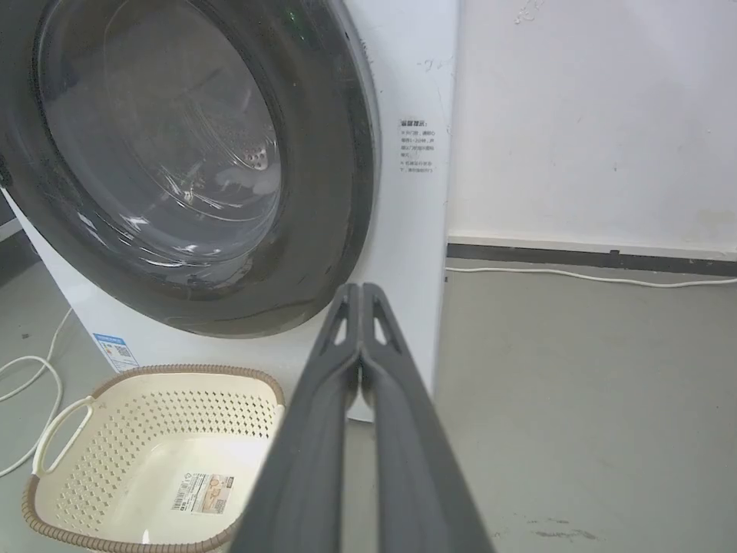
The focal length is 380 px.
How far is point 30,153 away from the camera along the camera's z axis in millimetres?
417

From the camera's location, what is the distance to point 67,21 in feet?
1.119

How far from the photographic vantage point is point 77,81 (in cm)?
39.2

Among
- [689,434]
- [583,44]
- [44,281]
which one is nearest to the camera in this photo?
[689,434]

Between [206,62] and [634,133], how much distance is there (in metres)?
0.802

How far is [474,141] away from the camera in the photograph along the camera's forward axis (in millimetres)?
832

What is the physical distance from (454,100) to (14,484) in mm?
861

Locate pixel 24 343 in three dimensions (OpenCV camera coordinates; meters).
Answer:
(-0.833, 0.164, 0.849)

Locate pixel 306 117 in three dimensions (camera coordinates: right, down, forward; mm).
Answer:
(-50, -127, 297)

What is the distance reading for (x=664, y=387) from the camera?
669 mm

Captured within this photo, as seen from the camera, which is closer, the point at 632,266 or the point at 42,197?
the point at 42,197

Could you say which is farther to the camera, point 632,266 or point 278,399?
point 632,266

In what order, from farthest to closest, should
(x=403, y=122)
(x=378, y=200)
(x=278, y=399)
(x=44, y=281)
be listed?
(x=44, y=281) > (x=278, y=399) > (x=378, y=200) > (x=403, y=122)

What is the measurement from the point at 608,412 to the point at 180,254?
714 millimetres

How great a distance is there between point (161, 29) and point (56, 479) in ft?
1.806

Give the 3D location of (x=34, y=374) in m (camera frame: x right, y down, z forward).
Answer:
(-0.730, 0.215, 0.768)

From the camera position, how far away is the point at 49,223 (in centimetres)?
45.7

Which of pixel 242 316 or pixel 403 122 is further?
pixel 242 316

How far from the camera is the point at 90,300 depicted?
0.589m

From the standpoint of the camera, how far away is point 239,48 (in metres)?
0.289

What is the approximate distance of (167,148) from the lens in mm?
434

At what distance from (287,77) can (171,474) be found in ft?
1.983

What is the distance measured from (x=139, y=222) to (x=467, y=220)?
0.722 m
